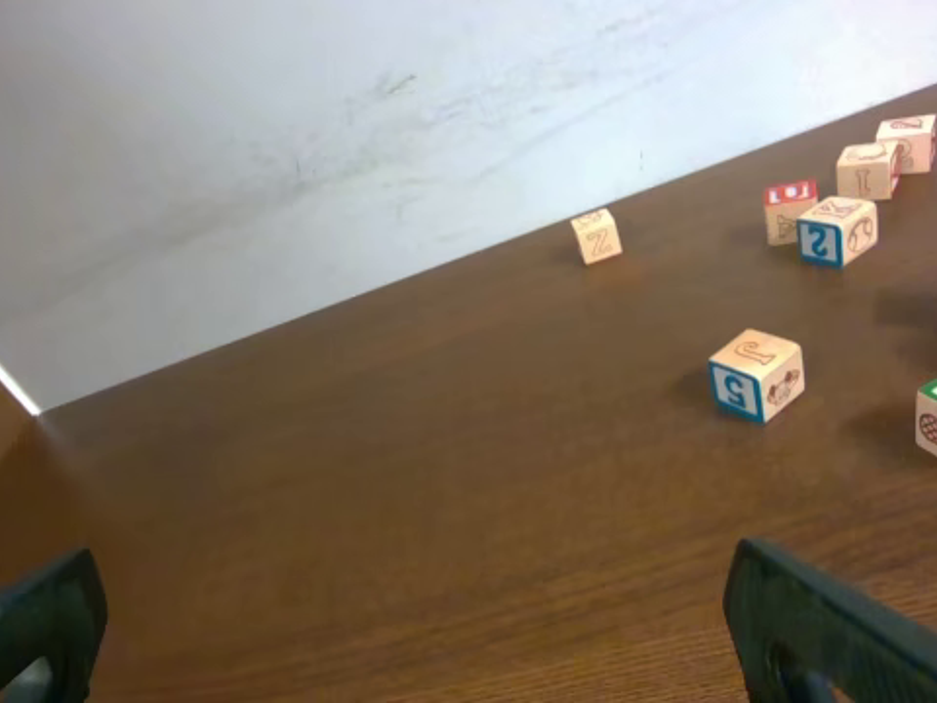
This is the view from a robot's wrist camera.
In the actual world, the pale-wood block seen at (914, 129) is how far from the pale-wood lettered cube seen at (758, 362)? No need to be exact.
Roughly 263 mm.
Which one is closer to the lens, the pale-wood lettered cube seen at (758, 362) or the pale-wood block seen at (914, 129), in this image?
The pale-wood lettered cube.
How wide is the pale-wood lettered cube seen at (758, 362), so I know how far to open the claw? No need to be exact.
Roughly 47 mm.
